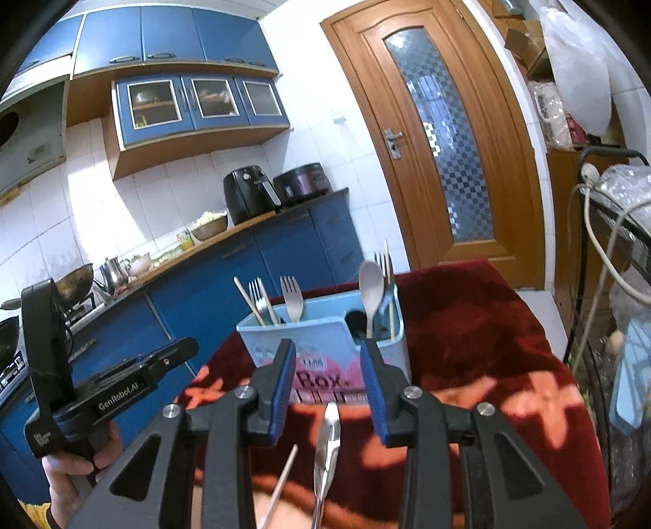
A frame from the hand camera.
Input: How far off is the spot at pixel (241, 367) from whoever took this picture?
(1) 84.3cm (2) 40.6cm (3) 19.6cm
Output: (2) 40.6cm
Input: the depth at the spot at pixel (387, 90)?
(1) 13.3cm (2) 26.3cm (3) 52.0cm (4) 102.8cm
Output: (4) 102.8cm
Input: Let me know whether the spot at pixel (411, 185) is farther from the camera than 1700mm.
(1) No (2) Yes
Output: (1) No
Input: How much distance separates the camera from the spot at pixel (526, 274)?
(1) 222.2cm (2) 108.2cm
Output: (2) 108.2cm
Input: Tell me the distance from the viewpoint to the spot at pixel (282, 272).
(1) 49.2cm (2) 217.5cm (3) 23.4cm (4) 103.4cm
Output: (4) 103.4cm
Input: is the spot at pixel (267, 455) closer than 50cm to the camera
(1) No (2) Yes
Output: (2) Yes
